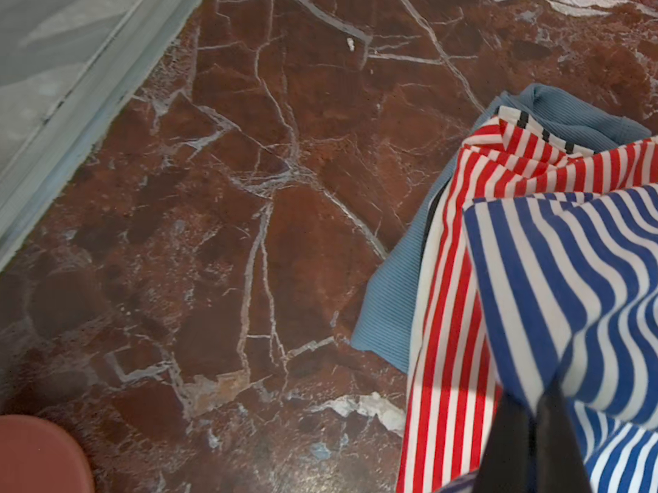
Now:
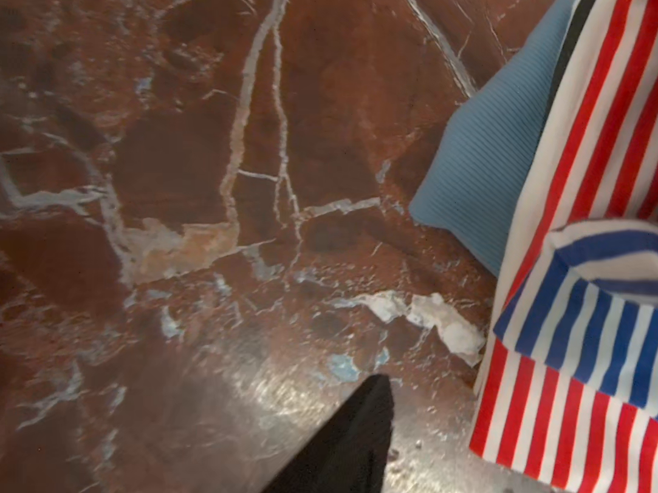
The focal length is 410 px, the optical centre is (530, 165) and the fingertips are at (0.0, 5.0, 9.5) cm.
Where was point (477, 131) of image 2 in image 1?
[386, 288]
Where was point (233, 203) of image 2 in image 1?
[245, 357]
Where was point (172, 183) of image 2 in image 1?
[209, 350]
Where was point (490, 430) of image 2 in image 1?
[406, 484]
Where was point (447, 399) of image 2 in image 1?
[388, 462]
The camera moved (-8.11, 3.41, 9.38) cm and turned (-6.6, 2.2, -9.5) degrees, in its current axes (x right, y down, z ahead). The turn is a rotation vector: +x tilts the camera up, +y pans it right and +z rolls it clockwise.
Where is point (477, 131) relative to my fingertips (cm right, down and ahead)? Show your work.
Match in image 1: (386, 288)
Lens distortion: small
Corrected for the turn = (386, 288) rotated by (6.6, -2.2, 9.5) degrees = (357, 213)
Parallax in x = 357 - 477 = -120 px
Pixels from centre = 357 - 530 = -173 px
Depth = (focal length * move right - pixels from centre * move ahead) / parallax = (410 * (-8.11) - (-173) * 9.38) / (-120) = (-3325.1 - (-1622.74)) / (-120) = -1702.36 / (-120) = 14.2 cm
Right of the camera = (x - centre x) * depth / focal length = (477 - 530) * 14.2 / 410 = -1.8 cm
Down from the camera = (y - centre y) * depth / focal length = (131 - 165) * 14.2 / 410 = -1.2 cm
From the fingertips = (right, down, depth) - fingertips = (-1.8, -1.2, 14.2) - (0.0, 5.0, 9.5) = (-1.8, -6.2, 4.7) cm
Would the fingertips close on that exact spot? no
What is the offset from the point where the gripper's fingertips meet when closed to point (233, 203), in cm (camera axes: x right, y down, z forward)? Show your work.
Match in image 1: (245, 357)
Lens distortion: small, but non-square pixels can throw off triangulation
Depth: about 14.1 cm
Right of the camera = (x - centre x) * depth / focal length = (233 - 530) * 14.1 / 410 = -10.2 cm
Down from the camera = (y - centre y) * depth / focal length = (203 - 165) * 14.1 / 410 = 1.3 cm
From the fingertips = (right, down, depth) - fingertips = (-10.2, 1.3, 14.1) - (0.0, 5.0, 9.5) = (-10.2, -3.7, 4.6) cm
Would the fingertips close on that exact spot? no
